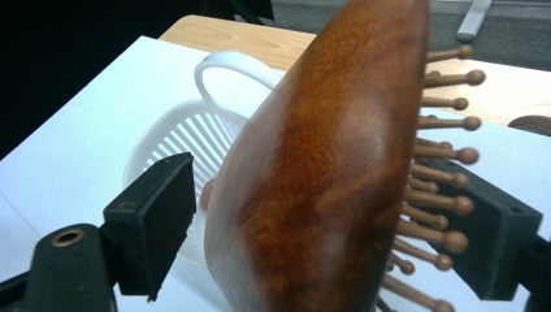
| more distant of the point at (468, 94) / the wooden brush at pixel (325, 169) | The point at (468, 94) |
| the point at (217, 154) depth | 0.231 metres |
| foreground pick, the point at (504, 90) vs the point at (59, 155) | The point at (504, 90) |
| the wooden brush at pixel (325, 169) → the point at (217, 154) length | 0.195 metres |
